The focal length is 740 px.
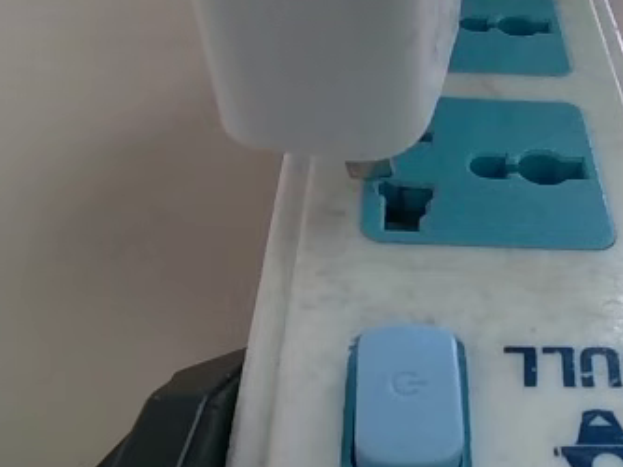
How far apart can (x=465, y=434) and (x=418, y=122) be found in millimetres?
33

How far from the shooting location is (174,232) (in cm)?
14.1

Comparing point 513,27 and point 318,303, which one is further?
point 513,27

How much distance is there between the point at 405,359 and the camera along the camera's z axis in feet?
0.25

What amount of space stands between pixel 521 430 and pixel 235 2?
4.9cm

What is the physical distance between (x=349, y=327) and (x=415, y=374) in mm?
12

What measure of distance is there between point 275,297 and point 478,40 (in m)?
0.07

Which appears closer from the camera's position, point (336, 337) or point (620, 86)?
point (336, 337)

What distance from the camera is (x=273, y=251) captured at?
0.314 feet

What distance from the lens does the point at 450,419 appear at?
0.07 meters

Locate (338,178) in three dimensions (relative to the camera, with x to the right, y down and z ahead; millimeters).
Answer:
(4, -7, 104)

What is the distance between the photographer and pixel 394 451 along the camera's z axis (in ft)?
0.22

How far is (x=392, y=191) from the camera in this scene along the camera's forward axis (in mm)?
103

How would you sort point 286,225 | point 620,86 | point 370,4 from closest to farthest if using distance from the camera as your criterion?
point 370,4 → point 286,225 → point 620,86

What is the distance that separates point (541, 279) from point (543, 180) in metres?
0.03

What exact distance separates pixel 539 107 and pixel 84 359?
0.08 meters

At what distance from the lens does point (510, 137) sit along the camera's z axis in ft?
0.36

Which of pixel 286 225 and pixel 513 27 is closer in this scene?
pixel 286 225

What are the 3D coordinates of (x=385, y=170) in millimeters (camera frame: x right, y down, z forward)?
(10, -8, 102)

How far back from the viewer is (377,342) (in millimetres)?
77

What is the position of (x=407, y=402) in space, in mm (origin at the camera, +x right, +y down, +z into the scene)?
(10, 17, 72)

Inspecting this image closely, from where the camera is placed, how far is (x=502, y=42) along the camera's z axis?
131 mm

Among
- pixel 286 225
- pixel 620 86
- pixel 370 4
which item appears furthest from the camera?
pixel 620 86
